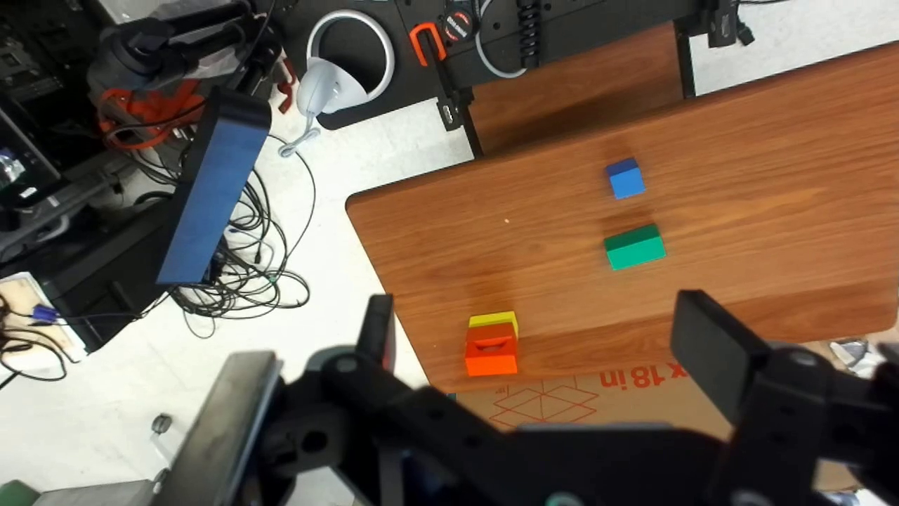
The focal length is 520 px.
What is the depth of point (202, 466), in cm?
8.3
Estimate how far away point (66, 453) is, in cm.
266.9
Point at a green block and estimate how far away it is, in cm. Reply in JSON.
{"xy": [636, 249], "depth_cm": 59.0}
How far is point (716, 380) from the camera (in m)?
0.136
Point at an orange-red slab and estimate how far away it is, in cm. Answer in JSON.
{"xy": [484, 332], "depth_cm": 69.2}
